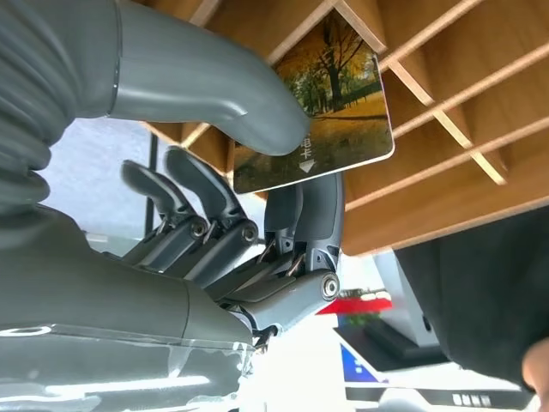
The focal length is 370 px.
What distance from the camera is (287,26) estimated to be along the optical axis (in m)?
0.109

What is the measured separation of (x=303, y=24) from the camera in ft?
0.340

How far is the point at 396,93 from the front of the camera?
0.131 metres

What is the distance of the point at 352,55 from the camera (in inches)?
4.42

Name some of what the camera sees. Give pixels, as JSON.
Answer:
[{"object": "card", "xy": [326, 112]}]

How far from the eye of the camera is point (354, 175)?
0.562ft

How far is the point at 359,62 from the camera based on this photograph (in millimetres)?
110
